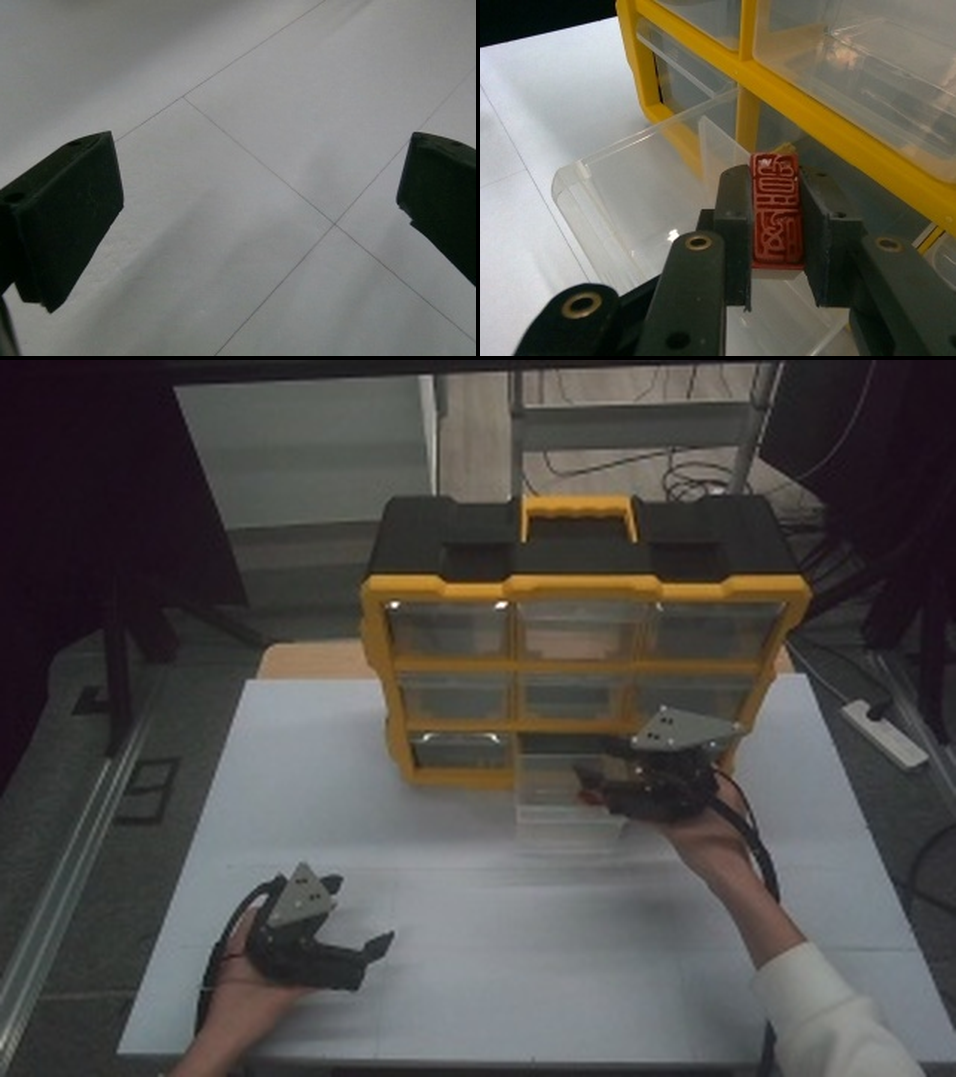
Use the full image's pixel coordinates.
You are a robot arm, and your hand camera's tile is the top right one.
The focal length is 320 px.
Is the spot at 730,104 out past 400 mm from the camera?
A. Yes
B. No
B.
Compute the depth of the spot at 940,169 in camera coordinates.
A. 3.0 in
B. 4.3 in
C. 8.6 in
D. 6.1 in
B.
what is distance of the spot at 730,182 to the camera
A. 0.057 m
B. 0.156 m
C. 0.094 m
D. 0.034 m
C.
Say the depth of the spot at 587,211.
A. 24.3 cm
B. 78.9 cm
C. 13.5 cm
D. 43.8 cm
C.
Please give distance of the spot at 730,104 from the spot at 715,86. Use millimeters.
18 mm
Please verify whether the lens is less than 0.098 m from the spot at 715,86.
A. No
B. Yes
A.
